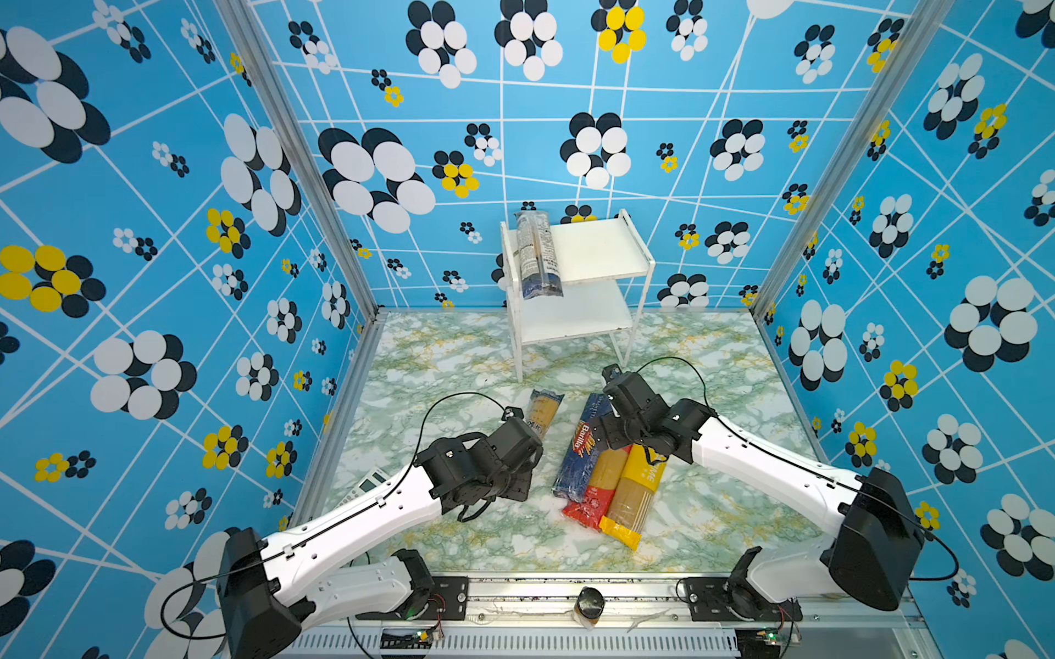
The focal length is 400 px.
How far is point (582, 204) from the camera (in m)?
1.013
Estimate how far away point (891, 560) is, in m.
0.416
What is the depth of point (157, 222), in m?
0.582
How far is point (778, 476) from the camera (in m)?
0.478
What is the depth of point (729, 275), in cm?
117.5
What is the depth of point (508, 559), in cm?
80.0
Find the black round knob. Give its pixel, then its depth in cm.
(589, 602), 65.8 cm
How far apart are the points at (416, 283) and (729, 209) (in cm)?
87.1
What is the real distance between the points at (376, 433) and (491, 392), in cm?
29.1
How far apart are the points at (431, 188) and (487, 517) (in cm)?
76.6
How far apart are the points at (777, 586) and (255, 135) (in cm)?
118.1
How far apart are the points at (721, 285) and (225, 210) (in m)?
1.191
